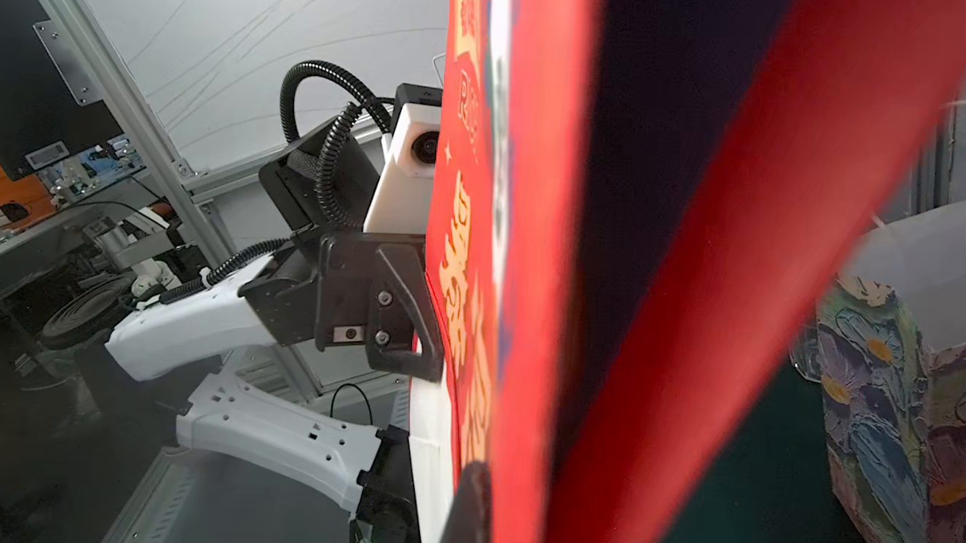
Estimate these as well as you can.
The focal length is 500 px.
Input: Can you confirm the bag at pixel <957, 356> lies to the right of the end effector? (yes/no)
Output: Yes
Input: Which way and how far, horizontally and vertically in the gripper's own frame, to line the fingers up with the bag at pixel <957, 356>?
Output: Right: 26.9 cm / down: 11.2 cm
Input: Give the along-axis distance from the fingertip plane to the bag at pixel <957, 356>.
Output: 16.0 cm
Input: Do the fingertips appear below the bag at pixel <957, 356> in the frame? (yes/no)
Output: Yes
